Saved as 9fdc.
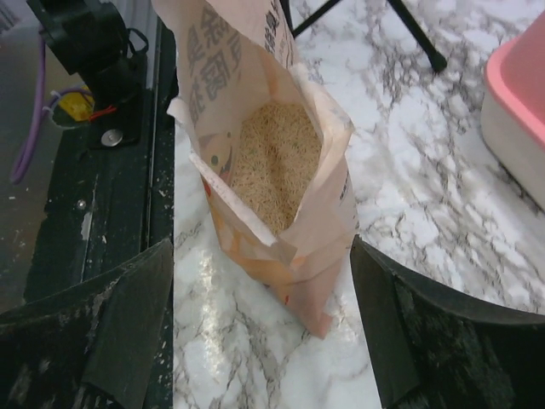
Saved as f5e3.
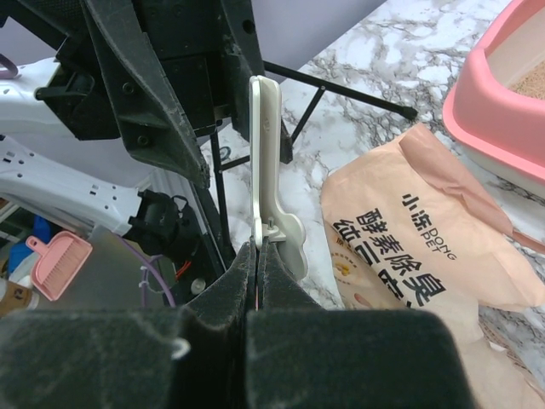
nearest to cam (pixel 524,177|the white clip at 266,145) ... The white clip at 266,145.
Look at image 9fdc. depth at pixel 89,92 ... 50.6 cm.
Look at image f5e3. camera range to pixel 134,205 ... 50.8 cm.
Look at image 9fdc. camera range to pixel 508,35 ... 48.3 cm.
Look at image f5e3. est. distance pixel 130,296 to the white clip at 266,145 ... 60.3 cm.
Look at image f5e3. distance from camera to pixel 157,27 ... 18.5 cm.
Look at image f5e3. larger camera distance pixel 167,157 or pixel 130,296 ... Pixel 130,296.
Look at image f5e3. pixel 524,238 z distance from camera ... 38.2 cm.
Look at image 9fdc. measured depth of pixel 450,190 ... 36.2 cm.
